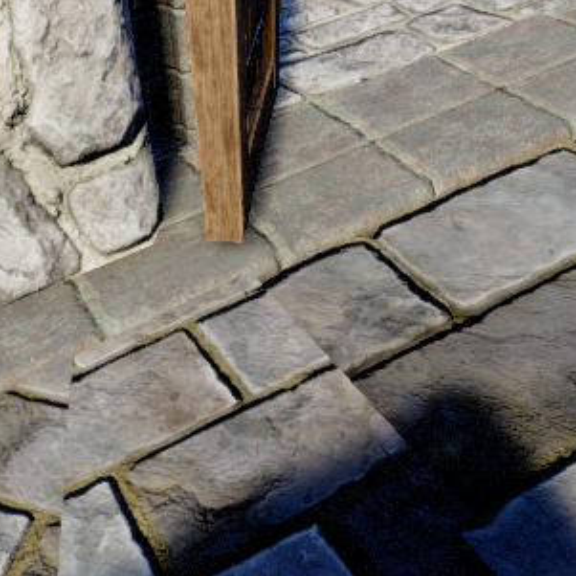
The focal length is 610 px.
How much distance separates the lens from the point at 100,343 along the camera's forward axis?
148 centimetres

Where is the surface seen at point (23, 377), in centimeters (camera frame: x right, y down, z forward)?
(-65, 22, 140)

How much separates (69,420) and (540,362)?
109 centimetres

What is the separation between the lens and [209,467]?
127 centimetres

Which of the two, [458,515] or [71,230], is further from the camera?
[71,230]

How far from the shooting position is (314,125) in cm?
215

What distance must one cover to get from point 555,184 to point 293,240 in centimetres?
79

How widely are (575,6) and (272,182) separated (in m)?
1.59

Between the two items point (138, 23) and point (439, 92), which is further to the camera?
point (439, 92)

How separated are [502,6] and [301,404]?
2120mm

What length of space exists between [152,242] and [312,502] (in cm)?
86

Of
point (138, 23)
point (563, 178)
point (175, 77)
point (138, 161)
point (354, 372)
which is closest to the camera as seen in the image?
point (354, 372)

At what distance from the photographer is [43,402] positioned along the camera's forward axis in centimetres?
136

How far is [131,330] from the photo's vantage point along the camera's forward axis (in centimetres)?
152

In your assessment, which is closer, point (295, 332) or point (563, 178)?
point (295, 332)

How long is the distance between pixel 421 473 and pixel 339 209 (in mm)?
815

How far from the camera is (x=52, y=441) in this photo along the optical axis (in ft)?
4.23

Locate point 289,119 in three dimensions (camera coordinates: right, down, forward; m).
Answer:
(-0.01, -0.57, 2.18)

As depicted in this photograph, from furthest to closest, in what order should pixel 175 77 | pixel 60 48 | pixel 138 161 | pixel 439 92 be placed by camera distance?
pixel 439 92, pixel 175 77, pixel 138 161, pixel 60 48

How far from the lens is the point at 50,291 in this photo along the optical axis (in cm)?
157

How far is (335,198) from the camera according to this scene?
187 cm

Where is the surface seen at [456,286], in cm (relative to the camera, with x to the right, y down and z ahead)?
(40, 0, 167)

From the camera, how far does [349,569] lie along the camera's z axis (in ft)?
3.72
